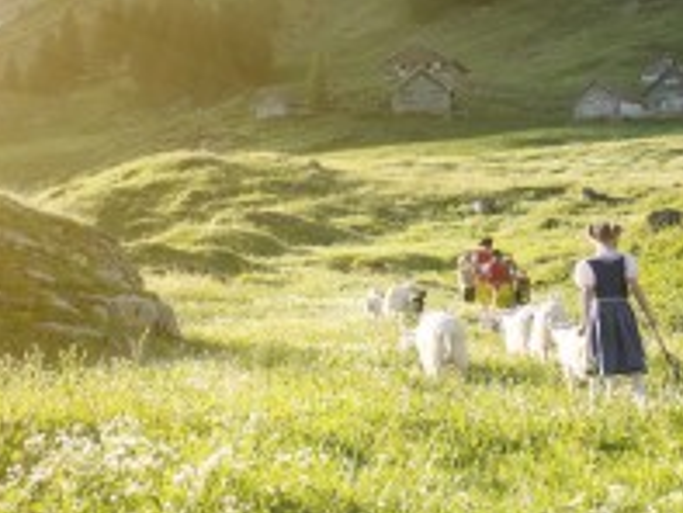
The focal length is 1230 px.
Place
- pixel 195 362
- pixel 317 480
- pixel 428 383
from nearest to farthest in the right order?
pixel 317 480, pixel 428 383, pixel 195 362

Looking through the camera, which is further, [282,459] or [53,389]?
[53,389]

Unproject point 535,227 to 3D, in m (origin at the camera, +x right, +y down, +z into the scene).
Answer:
(10.06, -1.52, 62.83)

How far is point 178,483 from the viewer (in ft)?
26.7

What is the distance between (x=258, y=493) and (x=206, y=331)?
68.3 ft

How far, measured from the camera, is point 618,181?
2949 inches

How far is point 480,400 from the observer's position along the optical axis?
13721mm

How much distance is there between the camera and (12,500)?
7.73 meters

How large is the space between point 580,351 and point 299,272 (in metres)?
39.6

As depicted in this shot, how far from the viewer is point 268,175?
7789 centimetres

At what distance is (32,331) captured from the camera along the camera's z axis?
2319cm

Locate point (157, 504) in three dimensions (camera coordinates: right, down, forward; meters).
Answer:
(-1.16, 1.58, 8.12)

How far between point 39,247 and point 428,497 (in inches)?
727

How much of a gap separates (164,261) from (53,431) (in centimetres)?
4405

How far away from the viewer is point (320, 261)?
58.4 metres

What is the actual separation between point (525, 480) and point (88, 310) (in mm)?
16716

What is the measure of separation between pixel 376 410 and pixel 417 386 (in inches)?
144

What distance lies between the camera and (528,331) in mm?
21465

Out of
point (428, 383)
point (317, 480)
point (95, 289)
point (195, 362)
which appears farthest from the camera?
point (95, 289)

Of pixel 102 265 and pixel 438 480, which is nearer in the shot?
pixel 438 480

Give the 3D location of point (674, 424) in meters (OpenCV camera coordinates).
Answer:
(3.00, 1.51, 10.93)

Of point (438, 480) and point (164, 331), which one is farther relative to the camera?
point (164, 331)

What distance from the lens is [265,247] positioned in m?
61.7
